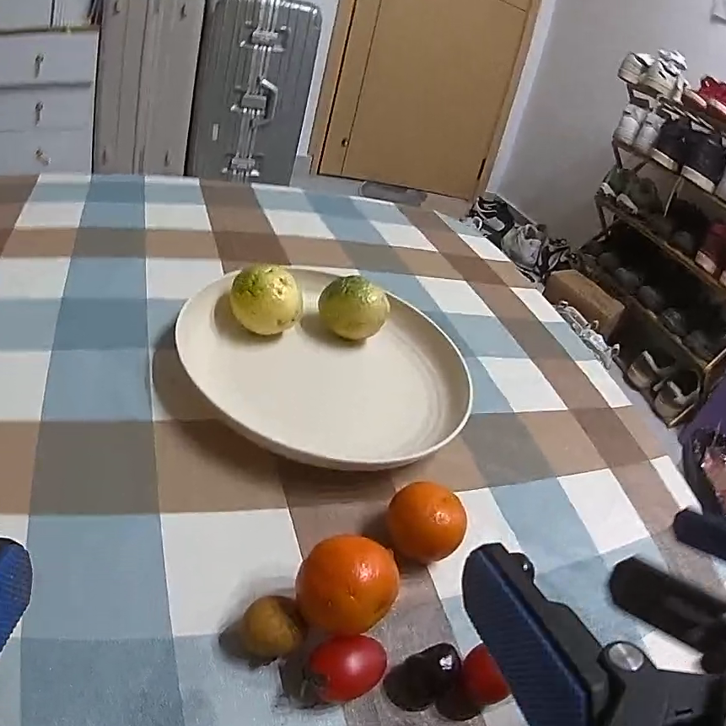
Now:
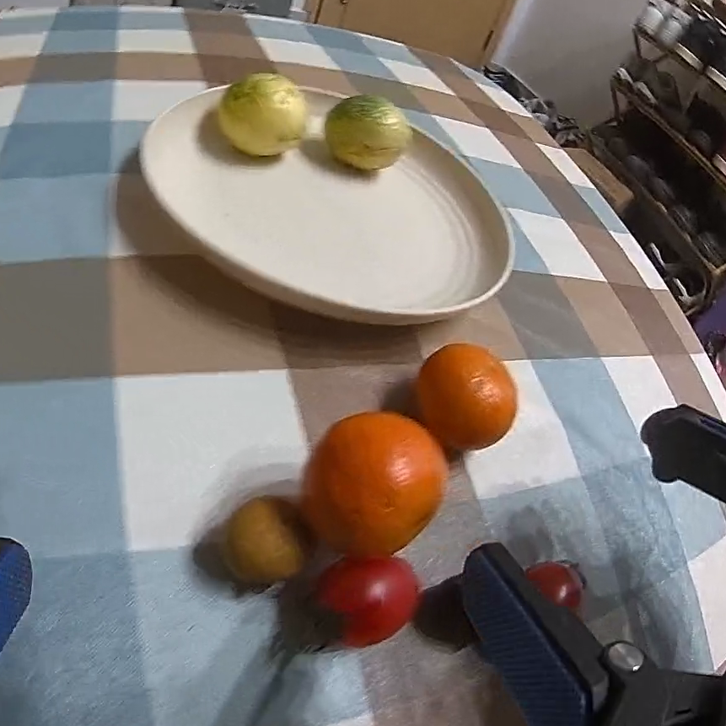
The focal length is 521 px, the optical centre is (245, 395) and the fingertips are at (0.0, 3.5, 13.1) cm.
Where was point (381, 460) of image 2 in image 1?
[348, 564]
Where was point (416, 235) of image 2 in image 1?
[393, 393]
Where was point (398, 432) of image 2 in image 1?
[362, 546]
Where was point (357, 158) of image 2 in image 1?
[346, 331]
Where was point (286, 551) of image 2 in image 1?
[285, 630]
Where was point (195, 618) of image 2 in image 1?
[220, 684]
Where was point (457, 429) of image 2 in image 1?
[418, 546]
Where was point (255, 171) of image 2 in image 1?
[263, 348]
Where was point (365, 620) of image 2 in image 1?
[344, 680]
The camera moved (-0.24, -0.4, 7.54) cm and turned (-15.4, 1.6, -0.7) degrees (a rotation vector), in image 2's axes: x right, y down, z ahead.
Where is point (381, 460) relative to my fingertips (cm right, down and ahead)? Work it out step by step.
In image 1: (348, 564)
Lens distortion: small
Without the rotation = (348, 564) rotated by (15.4, -1.6, 0.7) degrees = (327, 419)
Shift in x = 327 − 381 = -54 px
Pixels from centre = 327 − 245 = 82 px
Depth = (focal length × move right − pixels from centre × move ahead) / shift = (521 × (-0.24) − 82 × 7.54) / (-54) = (-125.04 − 618.28) / (-54) = -743.32 / (-54) = 13.8 cm
Right of the camera = (x − centre x) × depth / focal length = (381 − 245) × 13.8 / 521 = 3.6 cm
Down from the camera = (y − centre y) × depth / focal length = (460 − 395) × 13.8 / 521 = 1.7 cm
Offset = (right, down, depth) − fingertips = (3.6, 1.7, 13.8) − (0.0, 3.5, 13.1) = (3.6, -1.8, 0.7) cm
Is that point where the fingertips would close? maybe
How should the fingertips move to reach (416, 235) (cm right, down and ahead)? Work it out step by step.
In image 1: (393, 393)
Lens distortion: too large to triangulate
Depth by eye ≈ 29.2 cm
Right of the camera ≈ 10.3 cm
Down from the camera ≈ -9.6 cm
Offset = (right, down, depth) − fingertips = (10.3, -9.6, 29.2) − (0.0, 3.5, 13.1) = (10.3, -13.1, 16.1) cm
Is that point where the fingertips would close? no
